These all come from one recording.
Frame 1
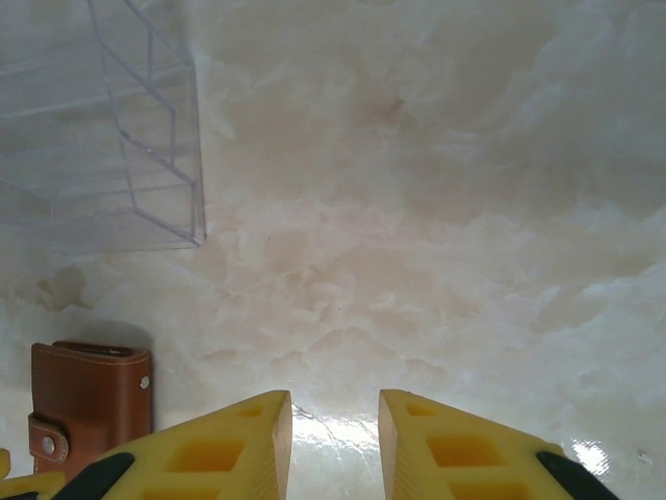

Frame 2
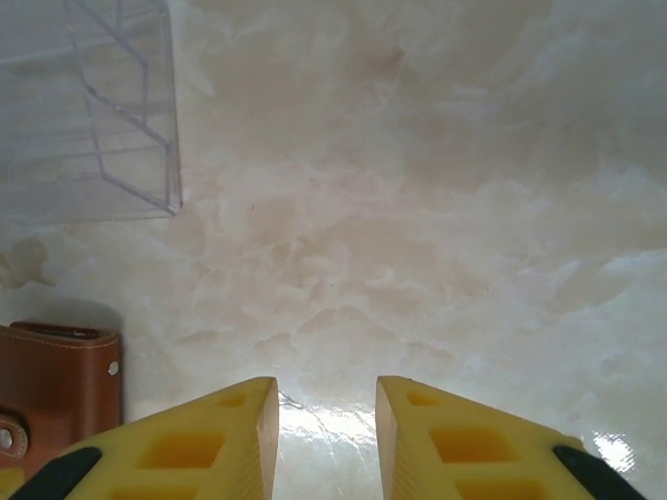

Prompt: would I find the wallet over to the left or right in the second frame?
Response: Left.

